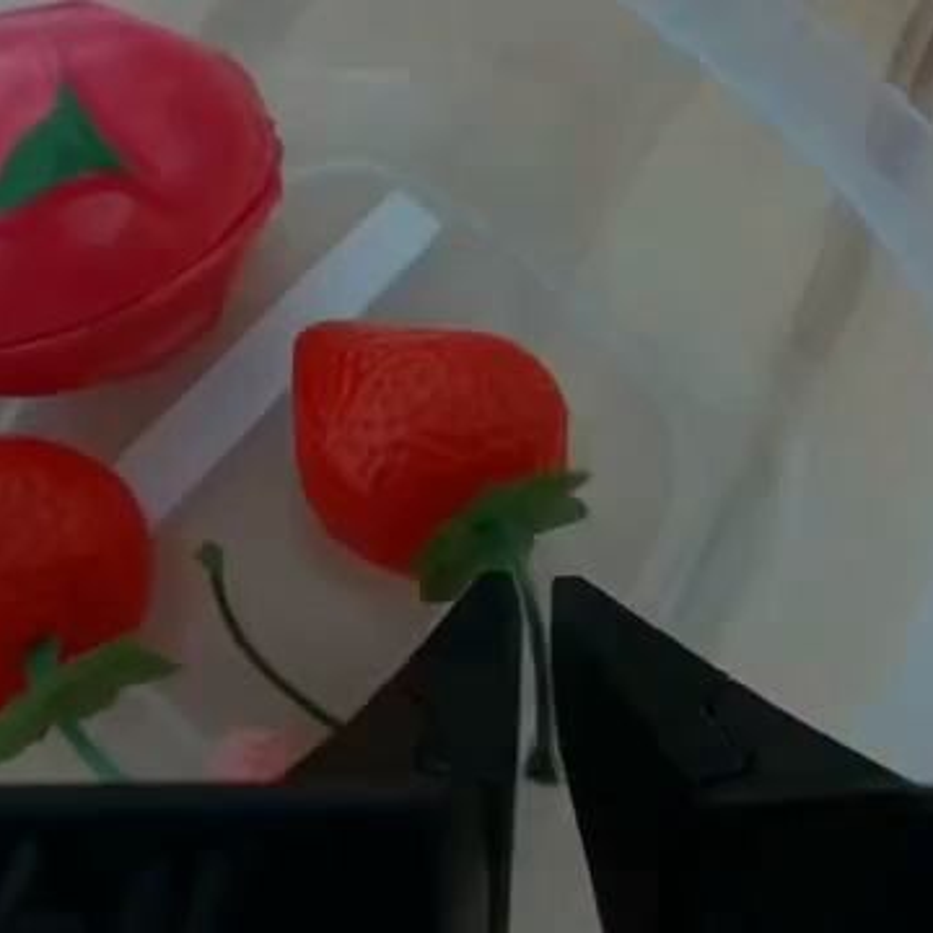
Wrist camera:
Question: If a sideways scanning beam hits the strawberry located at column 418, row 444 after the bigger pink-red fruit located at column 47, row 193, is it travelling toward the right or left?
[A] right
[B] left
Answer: [A]

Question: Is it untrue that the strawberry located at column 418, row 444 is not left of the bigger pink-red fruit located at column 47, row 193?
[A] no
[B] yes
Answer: [A]

